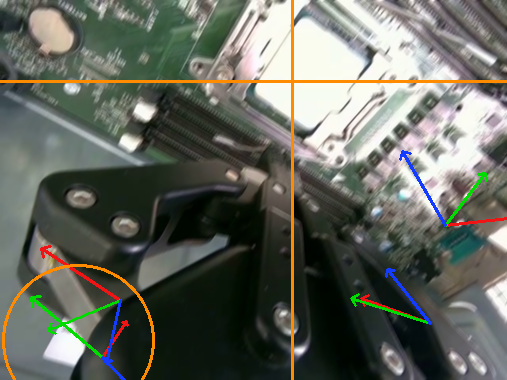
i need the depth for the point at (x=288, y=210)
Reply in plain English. It's 4.2 inches away.
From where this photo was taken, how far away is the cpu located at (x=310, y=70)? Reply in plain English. Somewhere near 5.9 inches.
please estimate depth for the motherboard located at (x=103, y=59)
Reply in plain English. The motherboard located at (x=103, y=59) sits about 6.2 inches away.
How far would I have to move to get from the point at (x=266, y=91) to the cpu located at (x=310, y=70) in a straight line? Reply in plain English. Roughly 0.9 inches in a straight line.
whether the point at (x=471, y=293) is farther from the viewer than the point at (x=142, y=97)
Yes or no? yes
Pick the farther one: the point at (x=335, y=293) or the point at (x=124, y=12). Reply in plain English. I'd go with the point at (x=124, y=12).
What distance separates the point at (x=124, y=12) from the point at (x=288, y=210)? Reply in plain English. roughly 4.8 inches
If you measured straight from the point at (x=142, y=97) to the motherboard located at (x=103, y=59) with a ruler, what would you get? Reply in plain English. Best guess: 1.2 inches.
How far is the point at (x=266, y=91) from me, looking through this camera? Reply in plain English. It's 6.2 inches away.
